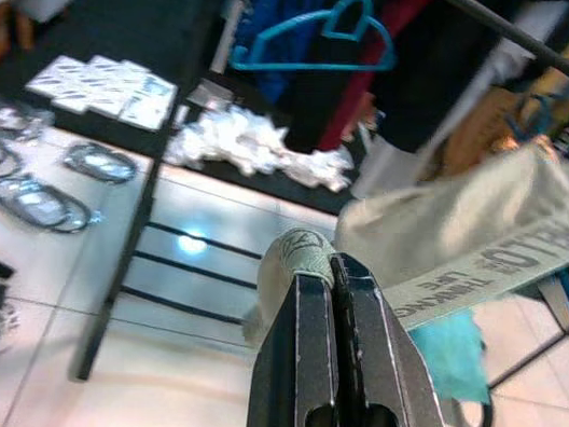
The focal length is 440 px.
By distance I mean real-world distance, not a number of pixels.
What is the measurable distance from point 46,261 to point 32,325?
0.475 feet

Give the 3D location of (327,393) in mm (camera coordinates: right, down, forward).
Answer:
(6, 26, 64)

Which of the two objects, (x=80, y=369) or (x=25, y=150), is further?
(x=25, y=150)

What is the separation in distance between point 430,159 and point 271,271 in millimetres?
793

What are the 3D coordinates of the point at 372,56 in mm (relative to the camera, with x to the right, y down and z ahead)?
(139, -250, 687)

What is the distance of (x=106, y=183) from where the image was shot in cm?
116.3

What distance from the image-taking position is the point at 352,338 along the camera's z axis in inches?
2.93

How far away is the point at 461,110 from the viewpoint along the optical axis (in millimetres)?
787

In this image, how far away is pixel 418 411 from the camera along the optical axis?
6.6 cm

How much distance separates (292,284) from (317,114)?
2.105ft

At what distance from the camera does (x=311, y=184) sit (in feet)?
4.972

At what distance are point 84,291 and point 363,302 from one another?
0.978m

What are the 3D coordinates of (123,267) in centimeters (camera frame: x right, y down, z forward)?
(-29.2, 9.9, 79.9)

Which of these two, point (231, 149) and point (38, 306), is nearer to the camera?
point (38, 306)

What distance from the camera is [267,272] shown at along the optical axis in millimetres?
123

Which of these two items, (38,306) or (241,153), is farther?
(241,153)

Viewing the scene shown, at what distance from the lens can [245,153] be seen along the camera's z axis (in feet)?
4.625

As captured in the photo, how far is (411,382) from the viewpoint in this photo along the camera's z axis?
70mm

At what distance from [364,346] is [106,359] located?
93.7 centimetres

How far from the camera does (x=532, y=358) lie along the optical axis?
1030 mm
